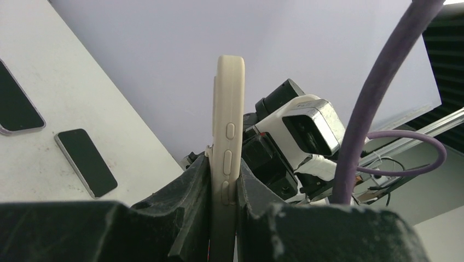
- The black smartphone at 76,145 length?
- about 14.4 centimetres
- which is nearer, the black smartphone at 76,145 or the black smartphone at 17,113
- the black smartphone at 17,113
